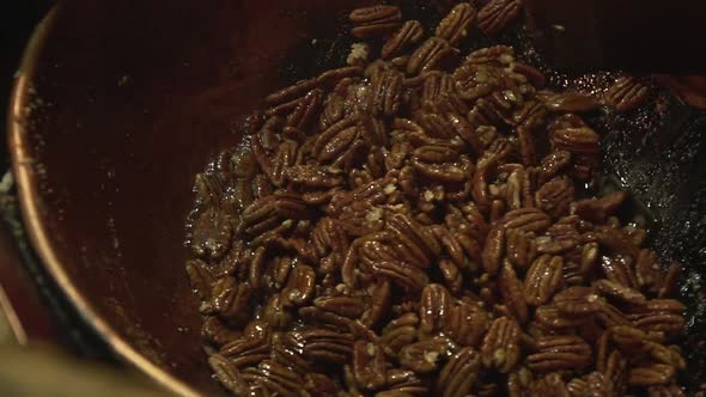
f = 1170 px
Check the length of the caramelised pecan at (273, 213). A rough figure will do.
3 cm
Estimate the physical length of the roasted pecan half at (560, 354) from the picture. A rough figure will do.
3 cm
